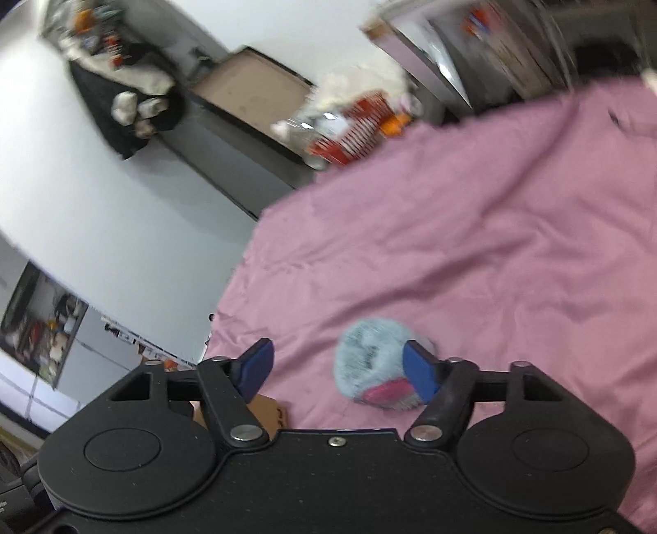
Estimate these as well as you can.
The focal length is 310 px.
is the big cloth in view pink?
yes, it's pink
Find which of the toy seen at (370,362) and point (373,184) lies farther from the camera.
Point (373,184)
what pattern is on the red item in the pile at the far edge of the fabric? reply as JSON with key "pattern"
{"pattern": "red and white stripes"}
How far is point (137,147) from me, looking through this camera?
Approximately 113.8 cm
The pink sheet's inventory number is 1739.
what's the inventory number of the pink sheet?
The pink sheet's inventory number is 1739.
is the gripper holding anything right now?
no, the jaws look empty
